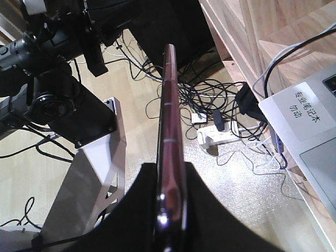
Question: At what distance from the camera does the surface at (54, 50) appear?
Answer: about 37.0 centimeters

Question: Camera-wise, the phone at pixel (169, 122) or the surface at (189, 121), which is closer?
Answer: the phone at pixel (169, 122)

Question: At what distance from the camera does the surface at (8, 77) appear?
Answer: about 35.4 centimeters

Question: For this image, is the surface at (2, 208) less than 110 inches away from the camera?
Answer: yes

